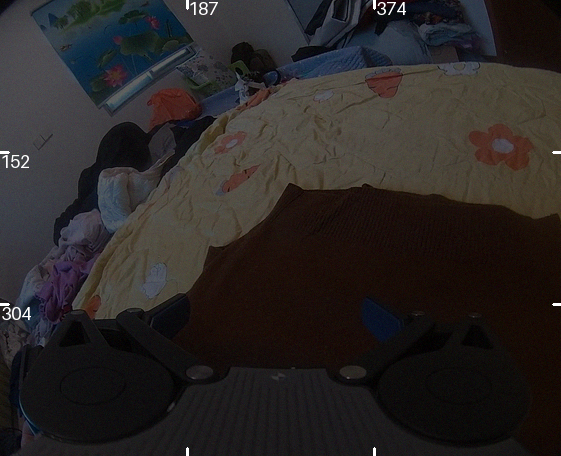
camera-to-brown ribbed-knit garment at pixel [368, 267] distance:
8.9 inches.
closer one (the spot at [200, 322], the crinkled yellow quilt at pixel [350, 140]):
The spot at [200, 322].
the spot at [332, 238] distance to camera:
10.6 inches.
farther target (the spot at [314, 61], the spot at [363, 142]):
The spot at [314, 61].
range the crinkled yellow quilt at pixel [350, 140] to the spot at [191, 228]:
11.9 inches.
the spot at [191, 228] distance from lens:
17.2 inches.
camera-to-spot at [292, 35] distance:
82.2 inches.
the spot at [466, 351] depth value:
2.2 inches.
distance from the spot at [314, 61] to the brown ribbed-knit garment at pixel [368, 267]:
38.1 inches.
